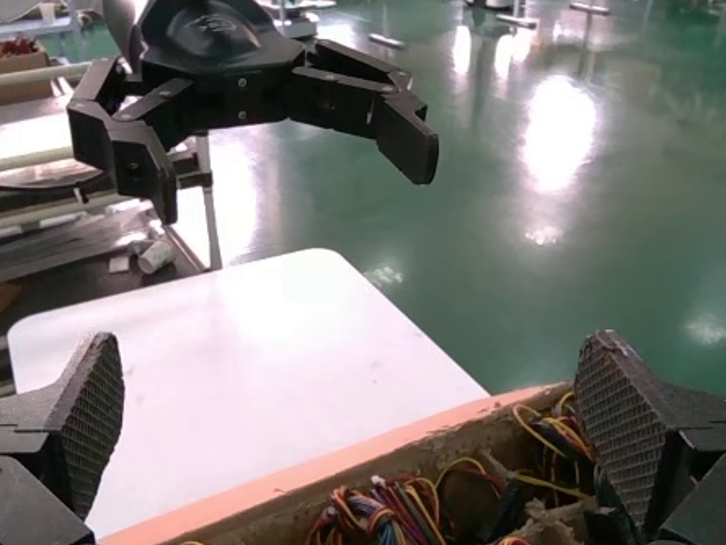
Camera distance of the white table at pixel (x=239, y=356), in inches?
39.0

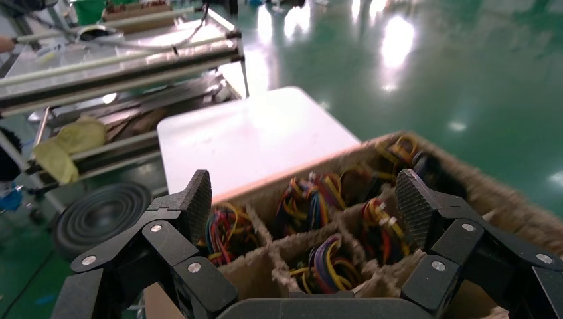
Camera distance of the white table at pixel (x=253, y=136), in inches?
36.5

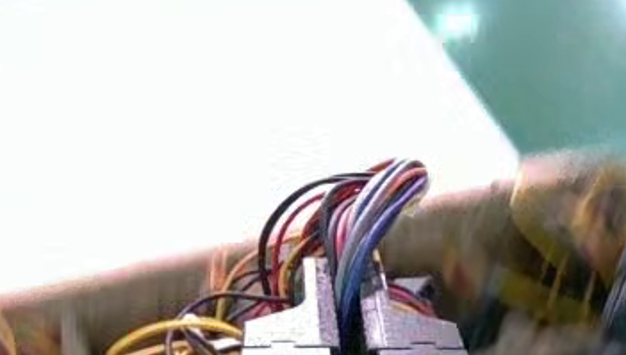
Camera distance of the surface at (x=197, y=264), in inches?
13.2

